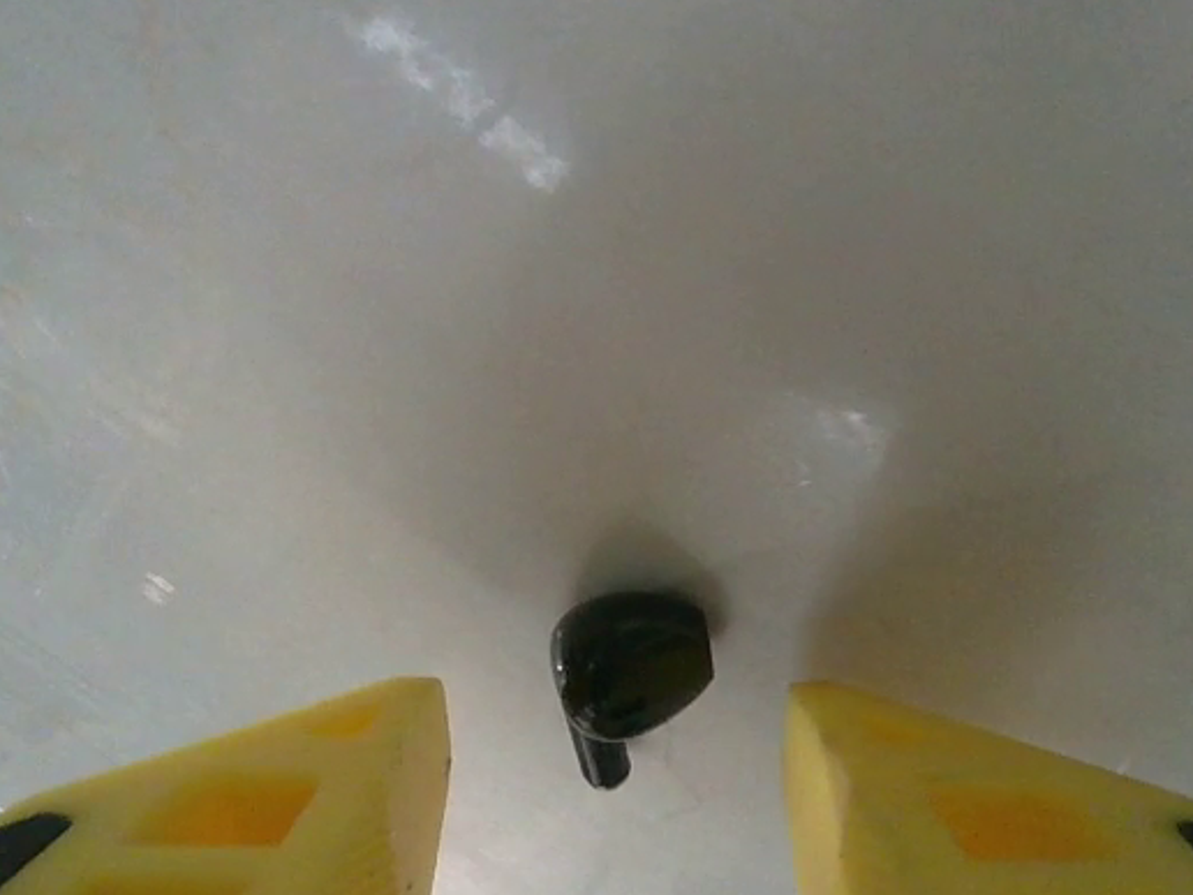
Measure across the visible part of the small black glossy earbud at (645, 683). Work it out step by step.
True size: about 1.5 cm
Endpoints: (561, 701), (713, 670)
Apparent size = sqrt((713 - 561)^2 + (701 - 670)^2) = 155 px
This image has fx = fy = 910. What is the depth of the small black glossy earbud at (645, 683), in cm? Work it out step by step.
Distance from the camera = focal length * true size / apparent size = 910 * 1.5 / 155 = 8.8 cm
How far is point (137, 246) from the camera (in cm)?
9.0
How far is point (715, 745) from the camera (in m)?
0.105
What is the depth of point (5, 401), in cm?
11.1
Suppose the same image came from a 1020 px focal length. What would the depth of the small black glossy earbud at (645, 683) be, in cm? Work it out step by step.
Distance from the camera = focal length * true size / apparent size = 1020 * 1.5 / 155 = 9.9 cm
